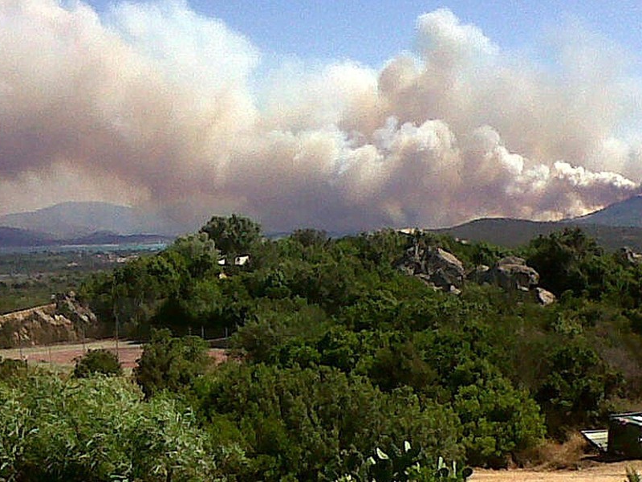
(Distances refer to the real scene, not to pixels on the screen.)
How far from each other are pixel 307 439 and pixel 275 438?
65 centimetres

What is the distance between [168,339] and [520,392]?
17.5 m

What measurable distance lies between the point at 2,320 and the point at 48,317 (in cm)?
370

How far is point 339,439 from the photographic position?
17665 millimetres

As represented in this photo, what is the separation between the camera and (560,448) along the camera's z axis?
23701 mm

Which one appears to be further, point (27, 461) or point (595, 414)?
point (595, 414)

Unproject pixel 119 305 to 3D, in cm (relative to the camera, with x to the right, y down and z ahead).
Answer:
(-1311, 422, 5739)

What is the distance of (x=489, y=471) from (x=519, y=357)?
23.9 ft

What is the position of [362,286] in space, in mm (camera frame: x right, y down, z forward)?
(2280, 2517, 49456)

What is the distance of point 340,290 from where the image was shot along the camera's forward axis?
49.3 metres

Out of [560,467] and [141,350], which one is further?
[141,350]

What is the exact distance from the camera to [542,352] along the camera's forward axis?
28.2 meters

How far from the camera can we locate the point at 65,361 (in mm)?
41697

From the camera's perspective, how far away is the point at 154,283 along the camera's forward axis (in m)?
57.1

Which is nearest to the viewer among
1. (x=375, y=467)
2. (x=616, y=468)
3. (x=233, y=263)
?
(x=375, y=467)

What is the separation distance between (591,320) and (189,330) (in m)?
23.8

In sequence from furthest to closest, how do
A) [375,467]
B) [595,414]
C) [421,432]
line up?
[595,414], [421,432], [375,467]

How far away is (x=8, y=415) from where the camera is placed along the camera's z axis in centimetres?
1393

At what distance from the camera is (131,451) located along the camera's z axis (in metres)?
13.8

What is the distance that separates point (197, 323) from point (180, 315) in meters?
1.96

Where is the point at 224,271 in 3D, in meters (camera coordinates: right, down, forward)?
(-7.44, 2.32, 68.09)

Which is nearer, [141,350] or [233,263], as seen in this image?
[141,350]

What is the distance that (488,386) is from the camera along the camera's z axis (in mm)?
24491
